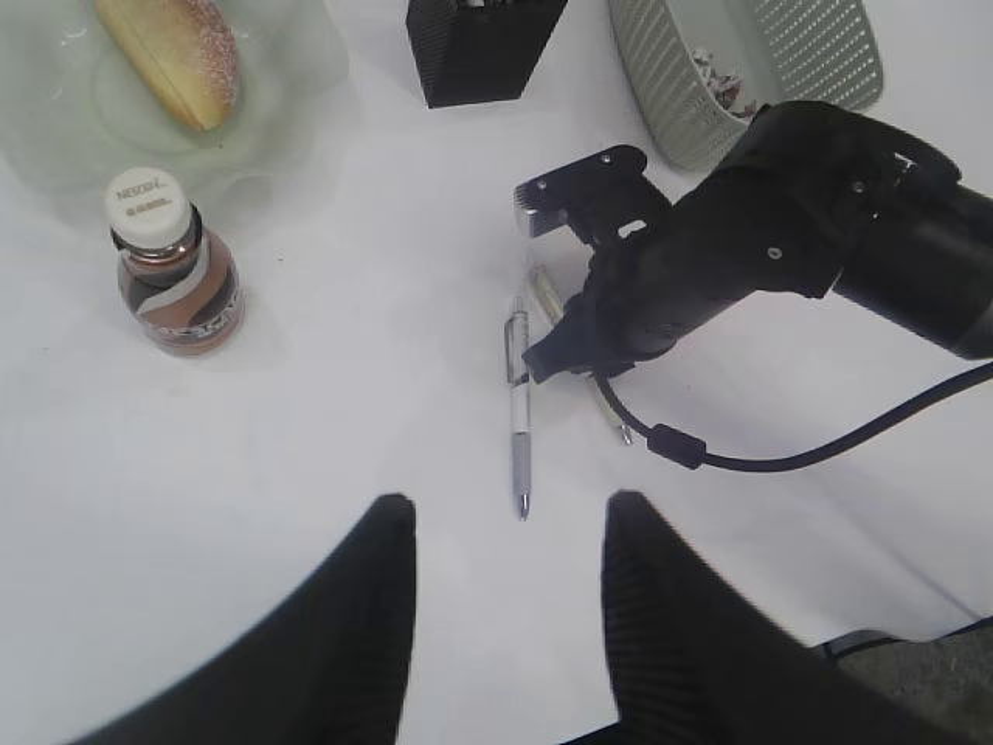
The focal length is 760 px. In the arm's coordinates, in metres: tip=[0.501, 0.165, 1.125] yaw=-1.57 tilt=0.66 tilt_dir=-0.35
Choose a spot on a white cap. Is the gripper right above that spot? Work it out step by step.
White cap: pixel (149, 210)
Going straight down, the gripper lands at: (346, 543)
Gap right in the picture ≈ -0.099 m
Gap up in the picture ≈ 0.133 m
Picture right, in the arm's axes = (cos(yaw), sin(yaw)) = (cos(-1.57), sin(-1.57)) = (0.001, -1.000)
Picture up, in the arm's axes = (-sin(yaw), cos(yaw)) = (1.000, 0.001)
Move = gap right × picture right + gap up × picture up = -0.099 × (0.001, -1.000) + 0.133 × (1.000, 0.001) = (0.133, 0.099) m
Goal = tip + move = (0.501, 0.165) + (0.133, 0.099) = (0.634, 0.264) m
Length of the move = √(0.133² + 0.099²) = 0.166 m
Lined up (within 0.02 m)? 0.166 ≥ 0.02, so no
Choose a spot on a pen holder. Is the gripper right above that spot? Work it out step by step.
Pen holder: pixel (477, 47)
Going straight down, the gripper lands at: (346, 543)
Gap right in the picture ≈ 0.059 m
Gap up in the picture ≈ 0.305 m
Picture right, in the arm's axes = (cos(yaw), sin(yaw)) = (cos(-1.57), sin(-1.57)) = (0.001, -1.000)
Picture up, in the arm's axes = (-sin(yaw), cos(yaw)) = (1.000, 0.001)
Move = gap right × picture right + gap up × picture up = 0.059 × (0.001, -1.000) + 0.305 × (1.000, 0.001) = (0.305, -0.059) m
Goal = tip + move = (0.501, 0.165) + (0.305, -0.059) = (0.806, 0.106) m
Length of the move = √(0.305² + (-0.059)²) = 0.311 m
Lined up (within 0.02 m)? 0.311 ≥ 0.02, so no
